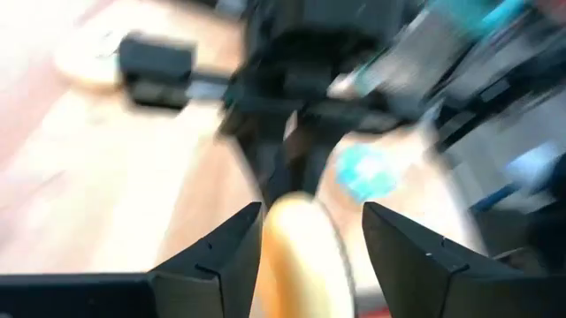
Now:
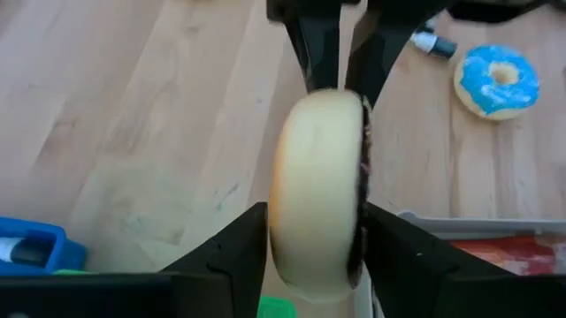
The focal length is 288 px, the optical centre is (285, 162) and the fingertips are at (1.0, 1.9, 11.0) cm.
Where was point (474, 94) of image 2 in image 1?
[348, 188]
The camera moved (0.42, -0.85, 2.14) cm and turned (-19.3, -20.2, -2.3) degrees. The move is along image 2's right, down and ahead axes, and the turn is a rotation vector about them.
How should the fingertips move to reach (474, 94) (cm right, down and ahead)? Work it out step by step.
Match in image 1: (348, 188)
Lens distortion: small
Without the rotation = (348, 188) rotated by (19.3, 20.2, 2.3) degrees = (474, 90)
Shift in y = 90 - 94 = -4 px, too small to triangulate
Estimated depth ~ 28.9 cm
Right of the camera ~ 19.2 cm
Down from the camera ~ -6.9 cm
From the fingertips = (right, down, depth) - fingertips = (19.2, -6.9, 28.9) - (1.0, 1.9, 11.0) = (18.2, -8.8, 17.9) cm
Between the fingers? no
